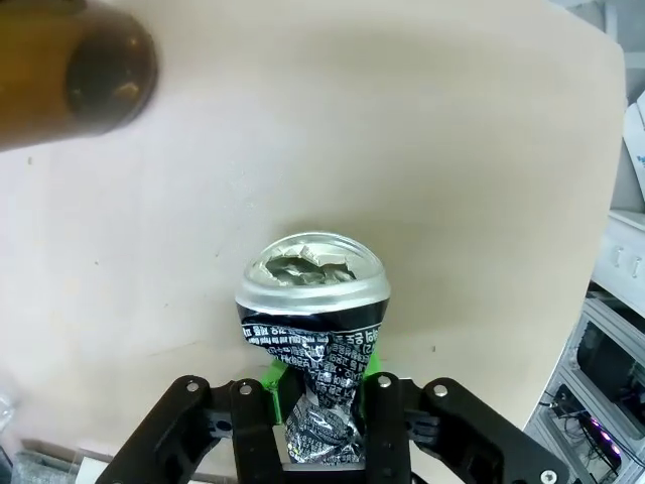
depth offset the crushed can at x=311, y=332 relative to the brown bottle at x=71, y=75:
39 millimetres
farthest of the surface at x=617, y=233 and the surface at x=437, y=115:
the surface at x=617, y=233
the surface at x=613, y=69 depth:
134 millimetres
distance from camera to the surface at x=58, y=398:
187 millimetres
